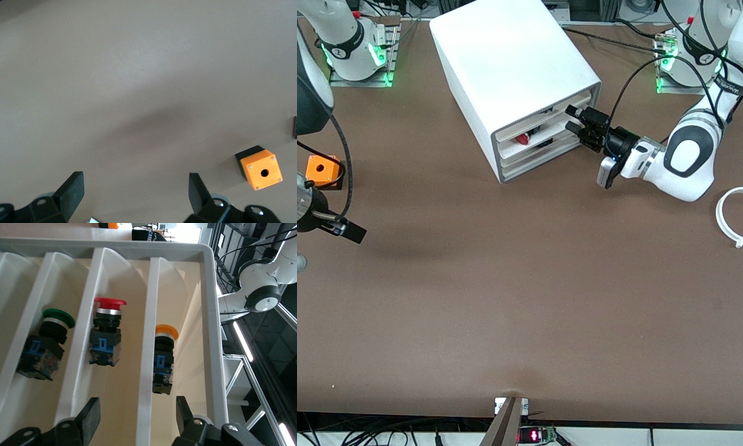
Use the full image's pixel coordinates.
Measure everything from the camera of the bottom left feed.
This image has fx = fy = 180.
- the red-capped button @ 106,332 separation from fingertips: 86 millimeters.
